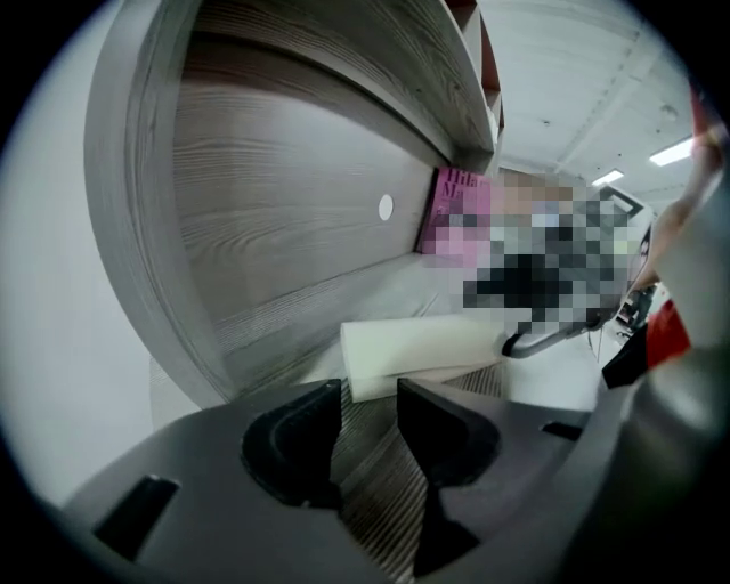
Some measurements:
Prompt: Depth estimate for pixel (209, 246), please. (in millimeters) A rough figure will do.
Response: 123 millimeters from the camera.

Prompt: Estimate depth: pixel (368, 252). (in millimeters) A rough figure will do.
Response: 325 millimeters or so.

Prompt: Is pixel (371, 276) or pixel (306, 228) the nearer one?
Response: Pixel (306, 228) is closest.

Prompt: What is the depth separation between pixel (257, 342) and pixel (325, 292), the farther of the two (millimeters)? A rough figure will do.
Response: That's about 87 millimeters.

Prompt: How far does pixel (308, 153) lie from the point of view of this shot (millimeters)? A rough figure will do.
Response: 157 millimeters or so.

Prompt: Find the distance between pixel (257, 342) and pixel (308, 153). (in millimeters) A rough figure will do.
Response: I'd say 216 millimeters.

